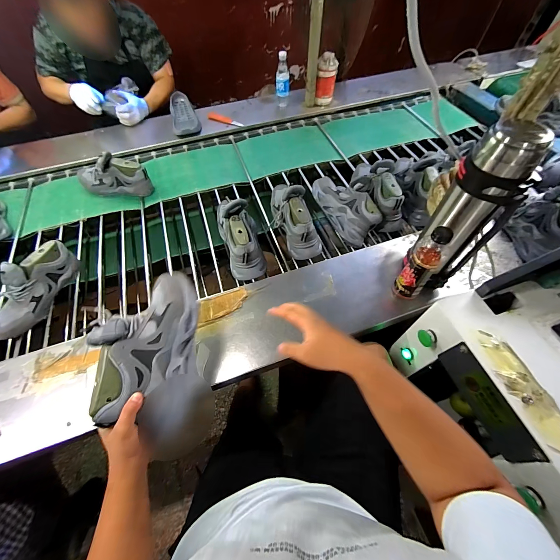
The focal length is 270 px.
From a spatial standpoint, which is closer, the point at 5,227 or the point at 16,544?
the point at 16,544

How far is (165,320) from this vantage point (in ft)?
1.64

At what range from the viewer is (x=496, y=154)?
474 mm

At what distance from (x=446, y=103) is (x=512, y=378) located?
144.3 centimetres

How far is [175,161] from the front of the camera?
1.11 m

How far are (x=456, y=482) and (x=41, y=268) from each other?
97.9 centimetres

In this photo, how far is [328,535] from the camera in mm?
328

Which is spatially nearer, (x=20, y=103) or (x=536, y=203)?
(x=536, y=203)

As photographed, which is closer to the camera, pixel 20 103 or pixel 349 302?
pixel 349 302

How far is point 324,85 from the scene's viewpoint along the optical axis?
4.005 ft

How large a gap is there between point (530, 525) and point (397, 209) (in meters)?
0.75

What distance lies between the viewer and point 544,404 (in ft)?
1.50

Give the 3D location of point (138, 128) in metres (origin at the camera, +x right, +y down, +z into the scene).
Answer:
(-0.657, -0.702, 1.244)

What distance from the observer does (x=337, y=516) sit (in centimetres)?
37.7

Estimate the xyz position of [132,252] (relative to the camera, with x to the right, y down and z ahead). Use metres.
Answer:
(-0.689, -0.129, 1.254)

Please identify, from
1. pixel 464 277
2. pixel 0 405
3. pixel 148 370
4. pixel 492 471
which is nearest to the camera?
pixel 492 471

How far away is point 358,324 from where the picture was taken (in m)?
0.72

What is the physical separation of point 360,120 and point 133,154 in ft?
3.47

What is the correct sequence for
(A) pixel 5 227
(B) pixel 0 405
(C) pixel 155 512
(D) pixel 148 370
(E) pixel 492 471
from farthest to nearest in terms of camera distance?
(C) pixel 155 512, (A) pixel 5 227, (B) pixel 0 405, (D) pixel 148 370, (E) pixel 492 471

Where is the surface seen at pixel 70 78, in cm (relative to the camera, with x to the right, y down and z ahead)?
(-96.8, -93.0, 123.8)

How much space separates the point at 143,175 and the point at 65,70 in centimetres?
77.7

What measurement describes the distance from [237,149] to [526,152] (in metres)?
1.01

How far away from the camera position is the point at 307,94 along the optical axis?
1.27m
